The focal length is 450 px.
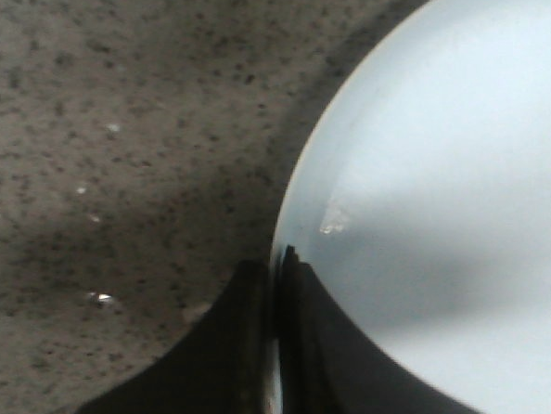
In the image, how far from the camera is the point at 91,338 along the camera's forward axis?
0.133m

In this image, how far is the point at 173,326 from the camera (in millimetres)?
134

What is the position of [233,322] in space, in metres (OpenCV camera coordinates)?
(-0.008, 0.021, 0.084)

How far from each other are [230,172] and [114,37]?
48 millimetres

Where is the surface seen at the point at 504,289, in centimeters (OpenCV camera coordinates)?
(6.8, 2.4, 13.8)

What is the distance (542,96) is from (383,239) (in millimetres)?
61

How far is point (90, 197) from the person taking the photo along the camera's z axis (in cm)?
12.8

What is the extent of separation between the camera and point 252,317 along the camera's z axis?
0.088 metres

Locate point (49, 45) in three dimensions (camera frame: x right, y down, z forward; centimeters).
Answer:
(-6.1, -4.4, 12.3)

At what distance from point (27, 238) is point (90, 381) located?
4.5 cm

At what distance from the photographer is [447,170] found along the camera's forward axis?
132 millimetres

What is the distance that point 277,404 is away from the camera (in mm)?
127

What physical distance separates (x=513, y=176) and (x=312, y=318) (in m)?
0.084

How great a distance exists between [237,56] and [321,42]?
0.024 meters

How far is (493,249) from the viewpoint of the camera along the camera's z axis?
136 mm

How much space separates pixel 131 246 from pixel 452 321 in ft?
0.318

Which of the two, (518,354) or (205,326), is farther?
(518,354)

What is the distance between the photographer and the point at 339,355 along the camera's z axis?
73mm

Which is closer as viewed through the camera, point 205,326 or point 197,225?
point 205,326

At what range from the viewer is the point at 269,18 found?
0.125 metres
